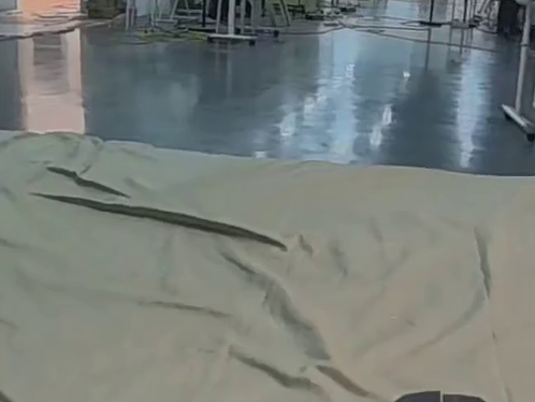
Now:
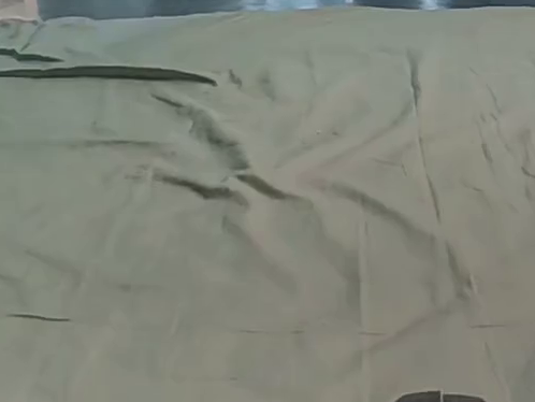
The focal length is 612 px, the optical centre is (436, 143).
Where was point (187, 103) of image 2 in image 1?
[258, 269]
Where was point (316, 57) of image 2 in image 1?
[384, 227]
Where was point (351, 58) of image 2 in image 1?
[419, 231]
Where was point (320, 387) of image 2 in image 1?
out of view
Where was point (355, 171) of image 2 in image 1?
[432, 368]
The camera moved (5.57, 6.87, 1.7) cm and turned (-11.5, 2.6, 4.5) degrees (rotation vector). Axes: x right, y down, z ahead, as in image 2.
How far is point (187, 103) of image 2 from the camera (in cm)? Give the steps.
Match in image 1: (258, 269)
Lens distortion: too large to triangulate
Estimated depth: about 64.9 cm
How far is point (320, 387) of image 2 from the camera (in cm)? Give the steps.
Match in image 1: out of view, so can't triangulate
Estimated depth: about 32.2 cm
